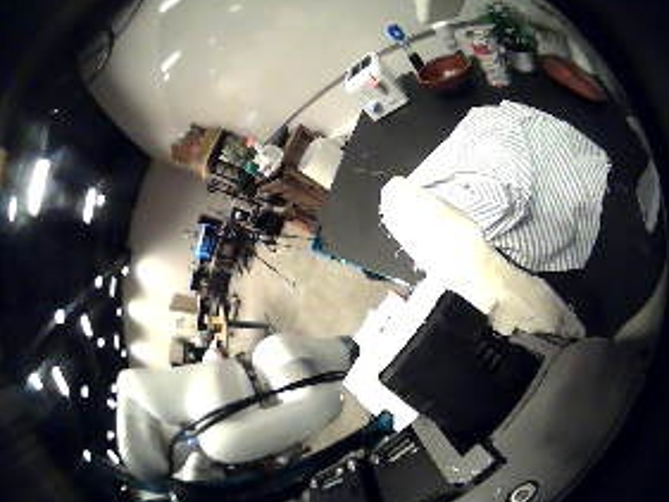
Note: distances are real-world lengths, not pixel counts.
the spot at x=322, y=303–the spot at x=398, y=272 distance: 1.48 metres
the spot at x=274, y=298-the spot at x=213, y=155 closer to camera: the spot at x=213, y=155
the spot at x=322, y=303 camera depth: 1.78 metres
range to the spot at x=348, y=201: 0.61 metres
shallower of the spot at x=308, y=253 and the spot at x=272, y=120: the spot at x=272, y=120
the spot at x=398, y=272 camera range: 0.40 metres
